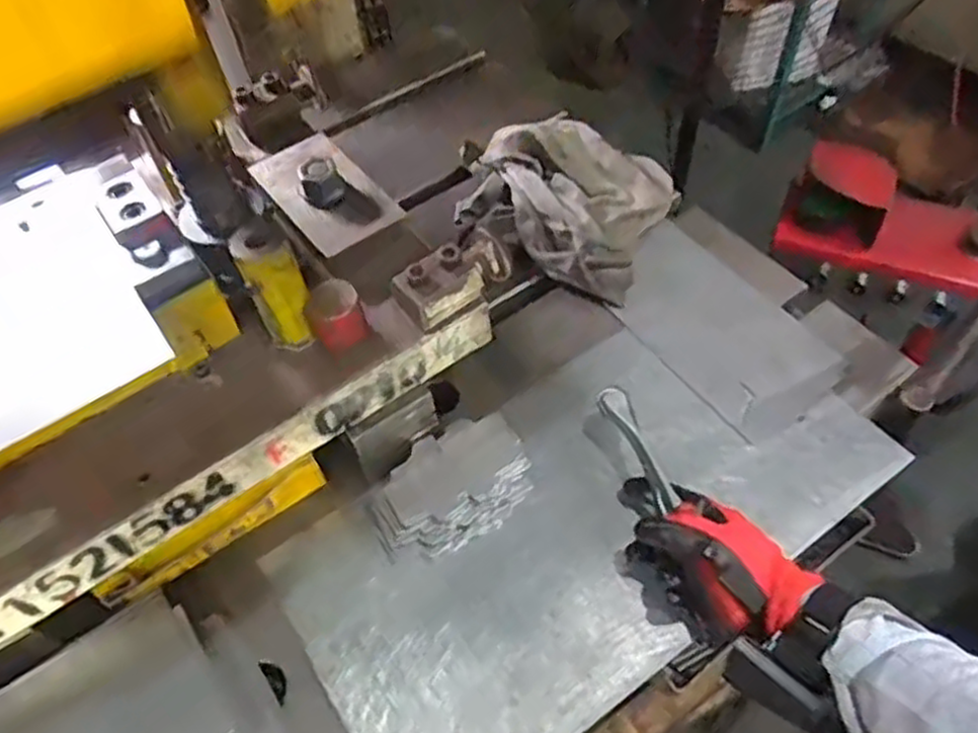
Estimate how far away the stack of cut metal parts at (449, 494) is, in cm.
63.4
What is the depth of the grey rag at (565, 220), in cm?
81.9
